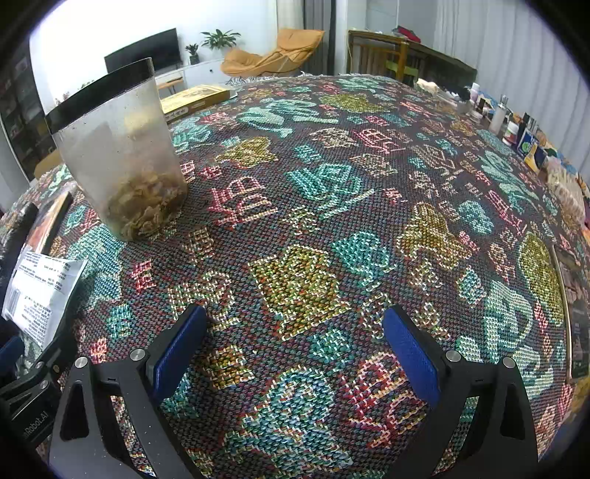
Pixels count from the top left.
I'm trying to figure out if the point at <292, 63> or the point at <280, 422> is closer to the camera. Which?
The point at <280, 422>.
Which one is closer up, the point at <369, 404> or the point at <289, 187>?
The point at <369, 404>.
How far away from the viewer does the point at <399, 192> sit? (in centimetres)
Approximately 17.0 centimetres.
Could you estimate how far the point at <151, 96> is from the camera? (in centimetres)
Approximately 10.2 centimetres.
